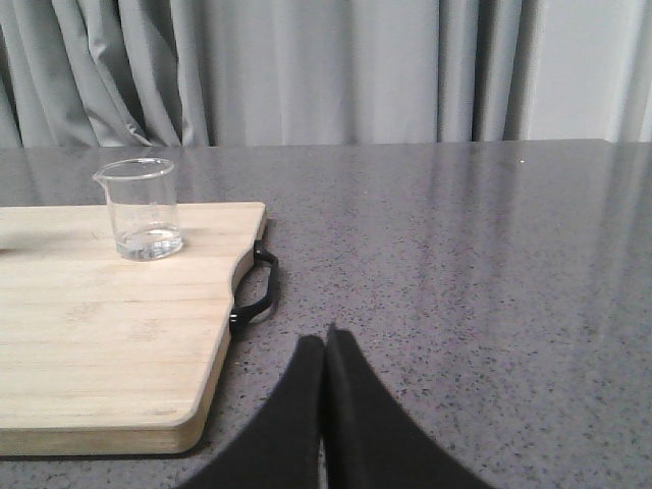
**Starting from the middle of the photo, should the arm slide right or left to touch the cup?**
left

**If the black handle were stacked directly on top of the cup, which way would the black handle have to shift sideways in the image: right or left?**
left

